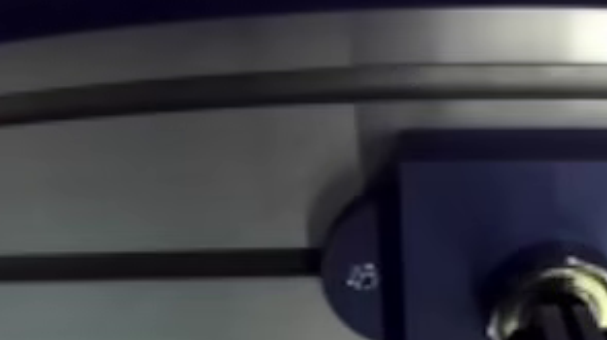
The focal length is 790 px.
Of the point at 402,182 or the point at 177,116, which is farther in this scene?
the point at 177,116

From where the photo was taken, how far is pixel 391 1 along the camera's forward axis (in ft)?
0.548

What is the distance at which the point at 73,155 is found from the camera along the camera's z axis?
0.217 metres

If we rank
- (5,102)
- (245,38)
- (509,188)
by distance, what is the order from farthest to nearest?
(5,102)
(245,38)
(509,188)

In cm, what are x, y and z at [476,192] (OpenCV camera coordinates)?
(4.0, 0.5, 18.0)

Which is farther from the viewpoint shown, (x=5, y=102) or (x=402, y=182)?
(x=5, y=102)

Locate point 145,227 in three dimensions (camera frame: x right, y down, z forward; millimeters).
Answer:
(-45, 16, 222)

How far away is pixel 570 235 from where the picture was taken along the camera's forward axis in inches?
7.10

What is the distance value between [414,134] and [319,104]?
0.085ft

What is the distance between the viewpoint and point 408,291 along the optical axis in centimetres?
19.0

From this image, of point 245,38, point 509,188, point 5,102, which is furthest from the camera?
point 5,102

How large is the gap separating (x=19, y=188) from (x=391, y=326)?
11.5 centimetres

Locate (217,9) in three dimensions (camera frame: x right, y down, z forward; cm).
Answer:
(-2.0, -3.6, 17.4)

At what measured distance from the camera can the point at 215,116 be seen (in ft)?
0.682

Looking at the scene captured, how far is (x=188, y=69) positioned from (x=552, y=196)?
0.318 feet

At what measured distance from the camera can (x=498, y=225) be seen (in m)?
0.182

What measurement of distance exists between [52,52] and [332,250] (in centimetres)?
9.3

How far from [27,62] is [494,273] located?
5.38 inches

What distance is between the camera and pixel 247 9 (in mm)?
169

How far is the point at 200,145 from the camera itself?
211 millimetres

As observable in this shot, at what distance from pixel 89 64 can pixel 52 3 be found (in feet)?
0.067

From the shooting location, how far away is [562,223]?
0.180 m

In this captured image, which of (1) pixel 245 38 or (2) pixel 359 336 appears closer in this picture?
(1) pixel 245 38
